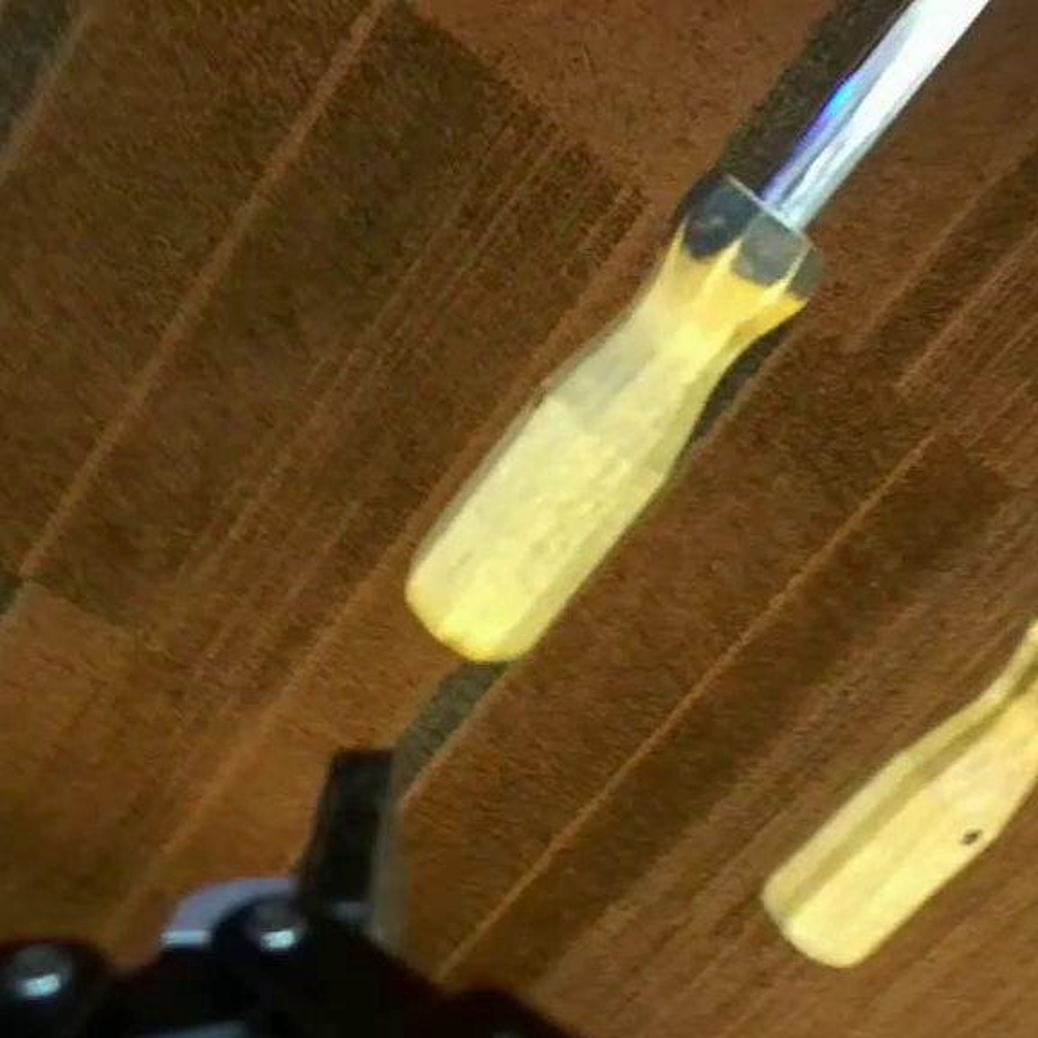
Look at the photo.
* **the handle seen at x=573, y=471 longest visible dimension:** 11.9 cm
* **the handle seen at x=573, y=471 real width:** 3.5 cm
